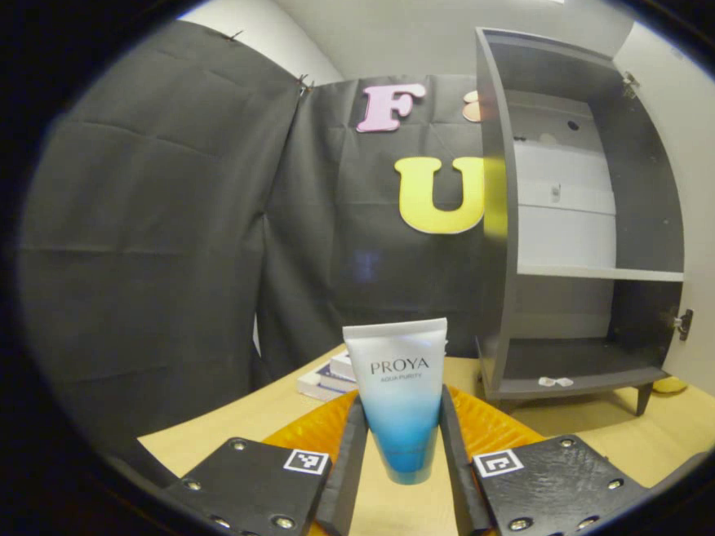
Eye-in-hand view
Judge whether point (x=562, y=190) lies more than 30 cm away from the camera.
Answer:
Yes.
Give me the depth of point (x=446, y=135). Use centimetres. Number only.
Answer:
86.1
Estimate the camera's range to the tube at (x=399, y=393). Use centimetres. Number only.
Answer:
10.7
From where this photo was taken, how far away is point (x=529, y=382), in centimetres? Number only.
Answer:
31.0
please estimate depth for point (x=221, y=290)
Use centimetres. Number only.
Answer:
83.7
